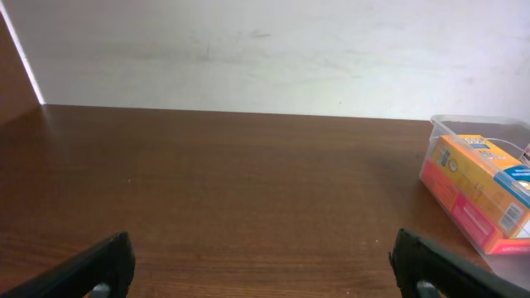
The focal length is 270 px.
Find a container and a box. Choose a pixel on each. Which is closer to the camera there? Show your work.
Container: at (475, 170), depth ≈ 30.8 cm
Box: at (503, 205), depth ≈ 27.4 cm
Compare the depths: 27.4 < 30.8
Answer: box
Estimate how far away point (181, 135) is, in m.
0.528
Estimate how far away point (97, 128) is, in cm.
54.5
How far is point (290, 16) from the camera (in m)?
0.524
